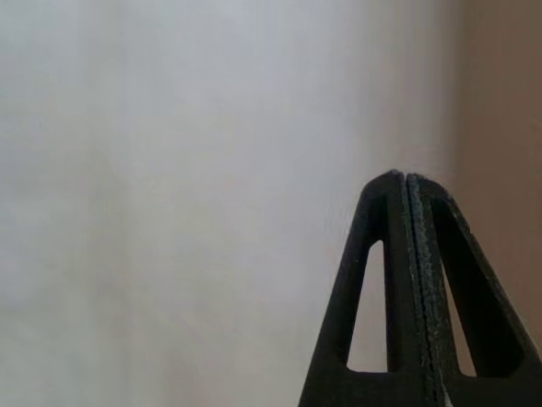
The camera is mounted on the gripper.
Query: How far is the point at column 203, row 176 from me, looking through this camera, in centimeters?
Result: about 29.2 centimeters
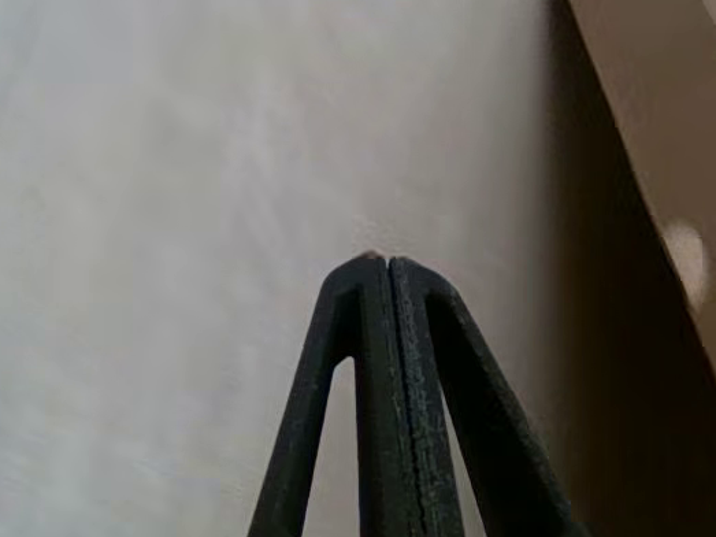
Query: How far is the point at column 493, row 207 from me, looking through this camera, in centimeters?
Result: about 35.4 centimeters
